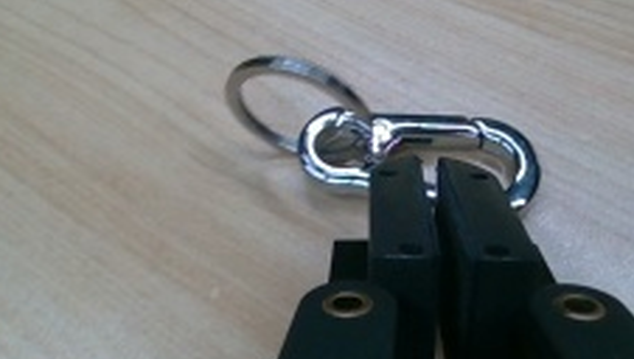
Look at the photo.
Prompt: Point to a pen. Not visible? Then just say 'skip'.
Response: skip

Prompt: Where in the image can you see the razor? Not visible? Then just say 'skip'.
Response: skip

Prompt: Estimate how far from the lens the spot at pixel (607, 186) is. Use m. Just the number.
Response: 0.116

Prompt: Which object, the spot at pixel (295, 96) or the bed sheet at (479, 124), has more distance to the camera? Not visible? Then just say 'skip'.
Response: skip

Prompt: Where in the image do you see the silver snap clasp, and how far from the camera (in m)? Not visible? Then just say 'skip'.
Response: (422, 141), 0.111 m

